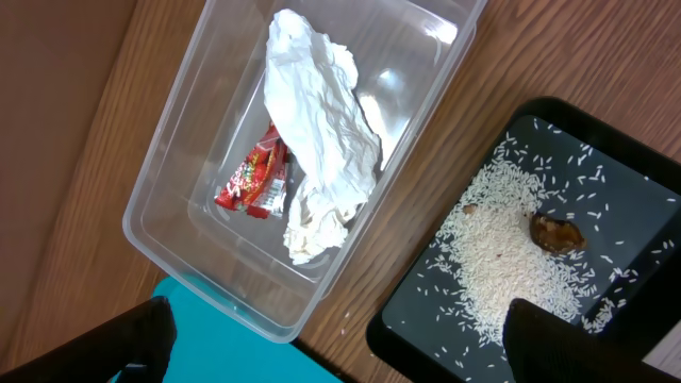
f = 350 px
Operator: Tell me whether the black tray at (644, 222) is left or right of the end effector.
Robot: From what I can see, right.
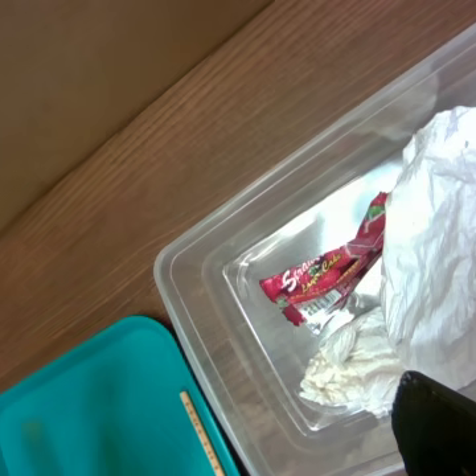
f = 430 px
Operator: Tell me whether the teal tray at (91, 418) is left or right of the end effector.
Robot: From what I can see, left.
